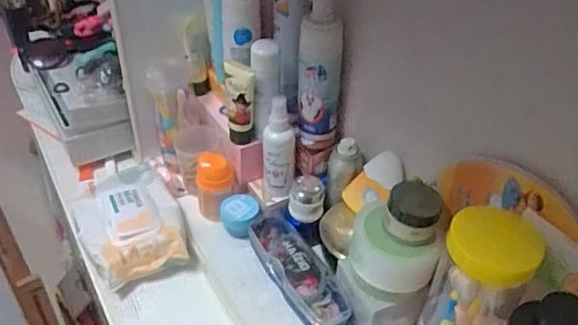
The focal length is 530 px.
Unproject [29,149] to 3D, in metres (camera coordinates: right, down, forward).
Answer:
(-1.059, -0.053, 2.144)

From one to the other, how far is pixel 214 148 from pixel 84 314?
725 mm

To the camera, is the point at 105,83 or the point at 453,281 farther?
the point at 105,83

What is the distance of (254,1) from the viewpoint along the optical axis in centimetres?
60.2

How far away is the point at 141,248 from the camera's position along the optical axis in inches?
24.44

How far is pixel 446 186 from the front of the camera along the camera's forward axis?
52.2 centimetres

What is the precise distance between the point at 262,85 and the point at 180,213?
0.658 feet

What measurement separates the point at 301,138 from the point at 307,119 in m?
0.03

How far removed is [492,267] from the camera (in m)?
0.41

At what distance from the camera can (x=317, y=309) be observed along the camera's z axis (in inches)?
22.43

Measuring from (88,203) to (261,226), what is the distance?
234 millimetres

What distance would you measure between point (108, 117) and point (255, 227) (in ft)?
0.93

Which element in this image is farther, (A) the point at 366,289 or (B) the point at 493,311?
(A) the point at 366,289

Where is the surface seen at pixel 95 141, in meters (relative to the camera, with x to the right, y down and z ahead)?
(-0.289, -0.031, 0.787)

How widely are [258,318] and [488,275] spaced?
281 millimetres

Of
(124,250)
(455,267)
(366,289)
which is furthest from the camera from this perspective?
(124,250)

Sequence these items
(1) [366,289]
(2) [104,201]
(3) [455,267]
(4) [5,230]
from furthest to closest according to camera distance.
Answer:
(4) [5,230], (2) [104,201], (1) [366,289], (3) [455,267]

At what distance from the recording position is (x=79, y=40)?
2.810ft

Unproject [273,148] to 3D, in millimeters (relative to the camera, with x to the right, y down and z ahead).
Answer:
(-19, -17, 638)

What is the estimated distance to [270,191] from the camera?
2.212 ft

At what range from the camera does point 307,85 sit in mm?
609

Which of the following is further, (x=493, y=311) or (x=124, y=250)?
(x=124, y=250)

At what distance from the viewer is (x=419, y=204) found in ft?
1.65
